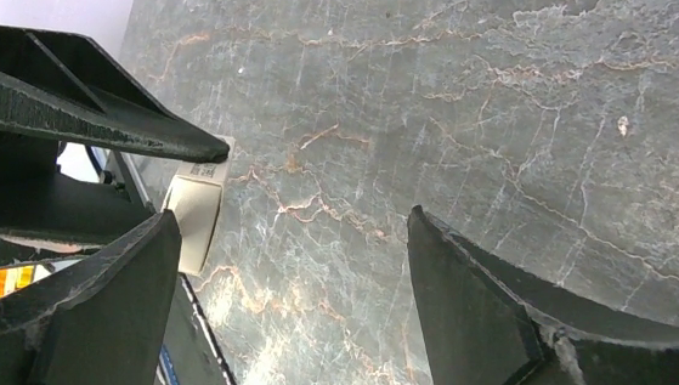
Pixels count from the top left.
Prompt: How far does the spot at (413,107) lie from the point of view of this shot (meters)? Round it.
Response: That's 0.23m.

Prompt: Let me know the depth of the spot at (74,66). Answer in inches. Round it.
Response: Roughly 7in.

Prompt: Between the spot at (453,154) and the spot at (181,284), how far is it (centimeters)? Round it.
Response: Close to 27cm.

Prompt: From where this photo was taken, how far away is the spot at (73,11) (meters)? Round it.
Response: Close to 0.68m.

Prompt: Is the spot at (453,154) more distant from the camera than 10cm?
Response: Yes

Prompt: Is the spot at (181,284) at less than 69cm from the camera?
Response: Yes

